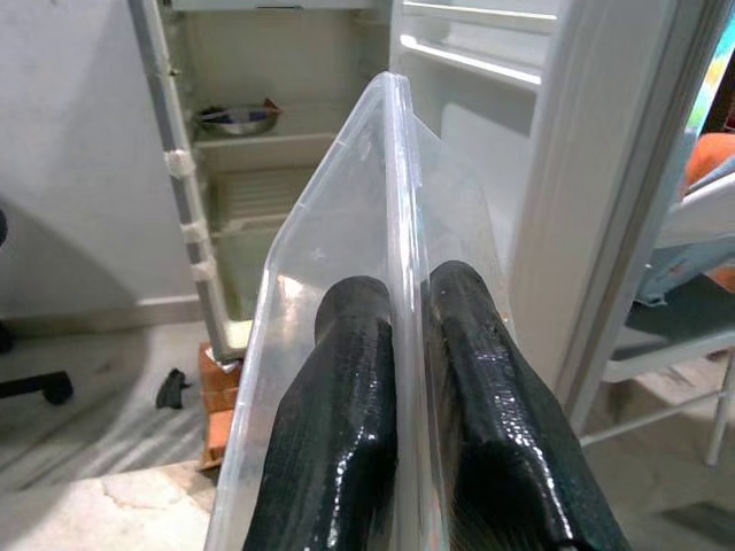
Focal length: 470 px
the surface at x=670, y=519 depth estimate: 87.7 centimeters
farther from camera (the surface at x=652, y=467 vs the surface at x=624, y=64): The surface at x=652, y=467
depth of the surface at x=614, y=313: 44.3 centimeters
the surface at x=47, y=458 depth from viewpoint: 97.7 centimeters
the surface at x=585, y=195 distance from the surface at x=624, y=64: 10.3 centimeters
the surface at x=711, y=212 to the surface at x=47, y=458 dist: 124.8 centimeters
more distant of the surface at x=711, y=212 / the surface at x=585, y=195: The surface at x=711, y=212
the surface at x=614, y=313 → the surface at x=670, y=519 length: 69.7 centimeters
